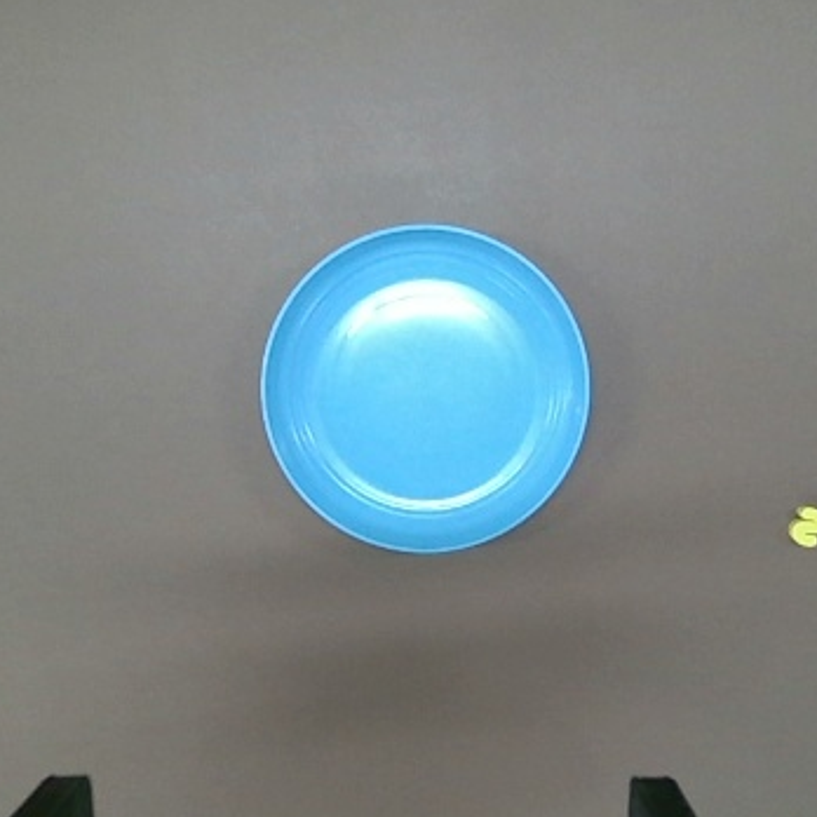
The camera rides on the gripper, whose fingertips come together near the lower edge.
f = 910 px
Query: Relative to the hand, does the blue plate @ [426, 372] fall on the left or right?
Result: right
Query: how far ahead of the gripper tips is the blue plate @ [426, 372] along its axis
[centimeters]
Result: 40.6 centimeters
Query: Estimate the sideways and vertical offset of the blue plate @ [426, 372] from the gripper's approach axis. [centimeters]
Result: right 1.3 centimeters / up 7.6 centimeters
